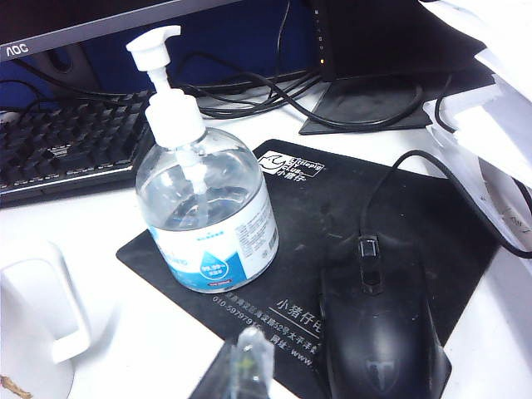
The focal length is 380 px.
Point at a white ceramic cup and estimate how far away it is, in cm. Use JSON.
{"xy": [36, 362], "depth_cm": 20.4}
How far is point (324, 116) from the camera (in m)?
0.430
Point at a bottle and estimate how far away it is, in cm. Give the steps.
Pixel: (202, 193)
Edges: (127, 45), (246, 282)
Span in the image = √((246 − 127)² + (282 − 45)²) = 265 px
Actual span ≈ 16.2 cm
Depth = focal length × actual span / span in the image = 380 × 16.2 / 265 = 23.2 cm
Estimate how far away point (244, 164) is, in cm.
23.9
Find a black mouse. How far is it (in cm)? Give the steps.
Pixel: (383, 352)
Edges: (322, 317), (431, 317)
Span in the image = 431 − 322 = 109 px
Actual span ≈ 5.3 cm
Depth = focal length × actual span / span in the image = 380 × 5.3 / 109 = 18.5 cm
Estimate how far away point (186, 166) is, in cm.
22.6
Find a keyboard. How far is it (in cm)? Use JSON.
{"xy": [81, 145], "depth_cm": 40.5}
